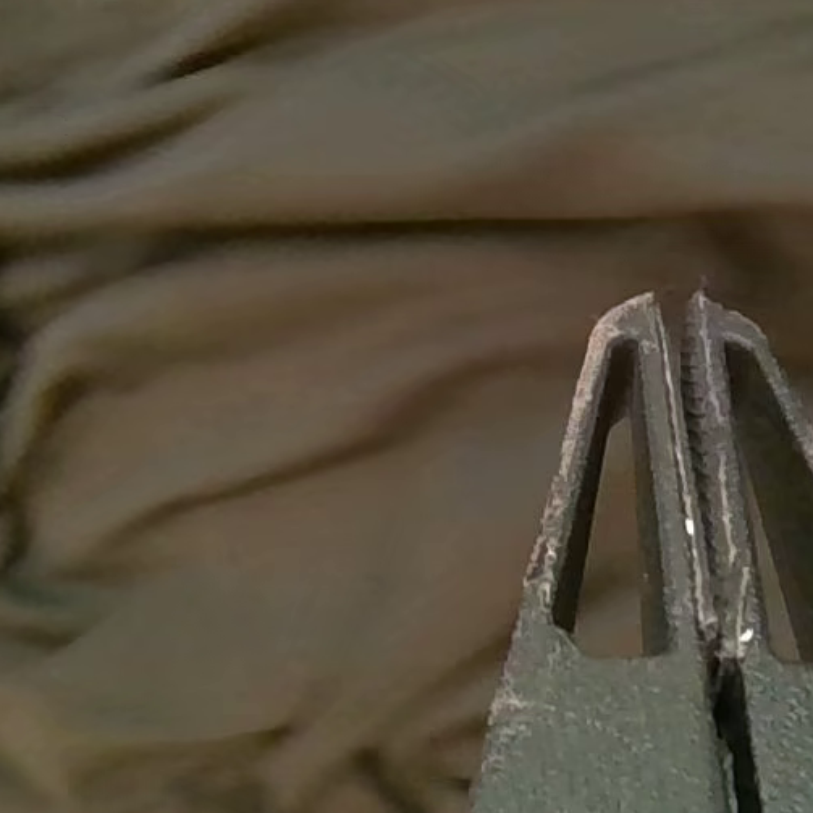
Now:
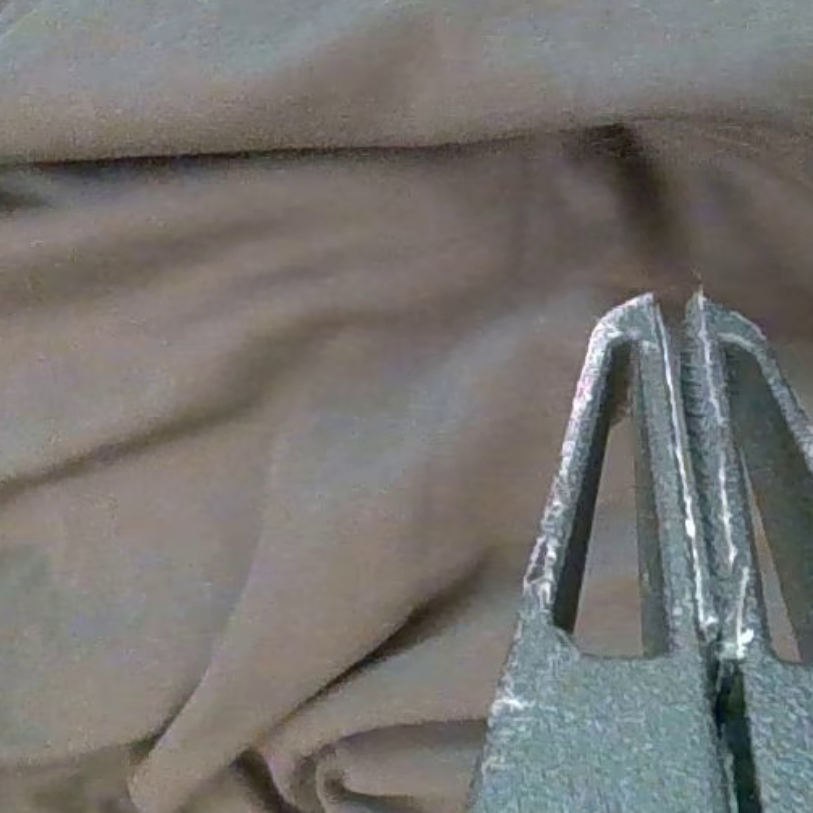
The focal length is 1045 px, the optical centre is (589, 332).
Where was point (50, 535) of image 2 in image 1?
[209, 548]
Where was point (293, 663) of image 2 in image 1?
[419, 663]
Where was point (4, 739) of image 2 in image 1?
[153, 725]
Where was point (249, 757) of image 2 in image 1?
[368, 747]
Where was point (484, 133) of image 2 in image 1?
[625, 224]
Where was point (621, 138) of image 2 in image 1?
[733, 233]
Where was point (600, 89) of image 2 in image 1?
[724, 195]
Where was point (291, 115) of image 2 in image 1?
[470, 203]
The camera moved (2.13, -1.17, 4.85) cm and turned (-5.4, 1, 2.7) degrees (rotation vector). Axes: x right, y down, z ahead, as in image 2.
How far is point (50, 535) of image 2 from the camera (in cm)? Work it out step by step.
Match in image 1: (209, 548)
Lens distortion: small
Without the rotation = (209, 548) rotated by (5.4, -1, -2.7) degrees = (203, 466)
Shift in x = 203 − 50 = 153 px
Pixels from centre = 203 − 589 = -386 px
Depth = (focal length × move right − pixels from centre × move ahead) ÷ shift = (1045 × 2.13 − (-386) × 4.85) ÷ 153 = (2225.85 − (-1872.1)) ÷ 153 = 4097.95 ÷ 153 = 26.8 cm
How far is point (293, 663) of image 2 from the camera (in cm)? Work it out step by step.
Match in image 1: (419, 663)
Lens distortion: small
Without the rotation = (419, 663) rotated by (5.4, -1, -2.7) degrees = (418, 566)
Shift in x = 418 − 293 = 125 px
Pixels from centre = 418 − 589 = -171 px
Depth = (focal length × move right − pixels from centre × move ahead) ÷ shift = (1045 × 2.13 − (-171) × 4.85) ÷ 125 = (2225.85 − (-829.35)) ÷ 125 = 3055.2 ÷ 125 = 24.4 cm
